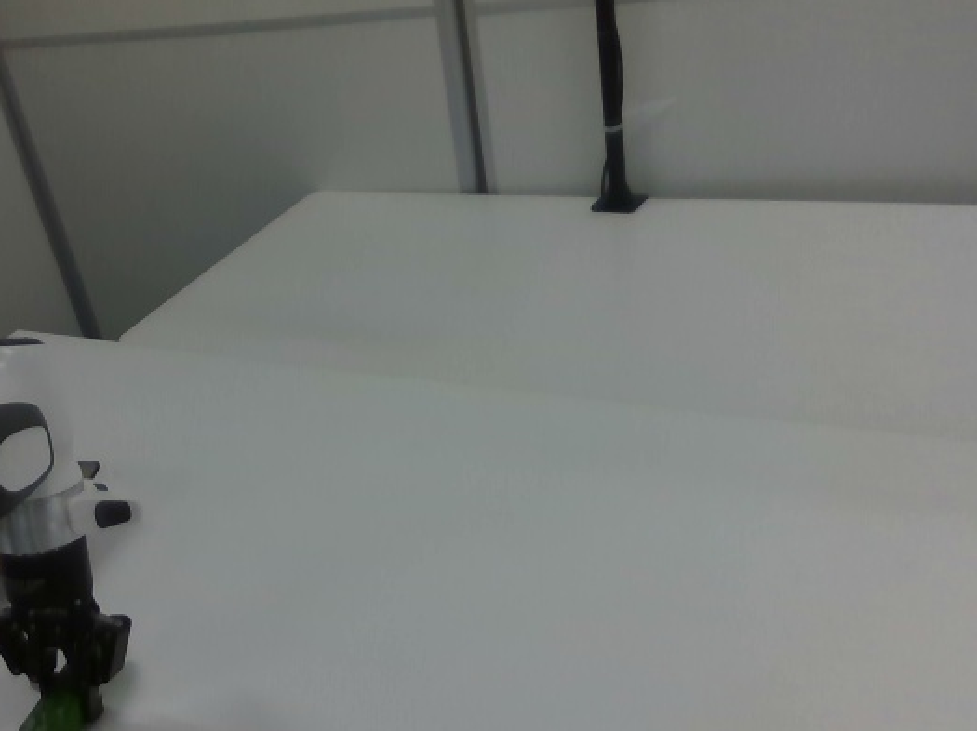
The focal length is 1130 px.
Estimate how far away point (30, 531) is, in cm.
94.7
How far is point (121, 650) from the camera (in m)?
1.017
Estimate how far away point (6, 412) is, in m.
0.879
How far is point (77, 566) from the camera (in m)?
0.987
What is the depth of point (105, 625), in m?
0.998
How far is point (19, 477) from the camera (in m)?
0.875
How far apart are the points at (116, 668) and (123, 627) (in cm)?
4.6
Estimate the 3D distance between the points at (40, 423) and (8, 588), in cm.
17.2
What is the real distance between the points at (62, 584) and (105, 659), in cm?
8.0
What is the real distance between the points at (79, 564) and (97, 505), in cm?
5.7
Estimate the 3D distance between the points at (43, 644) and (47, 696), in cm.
5.6
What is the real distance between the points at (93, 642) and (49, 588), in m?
0.085
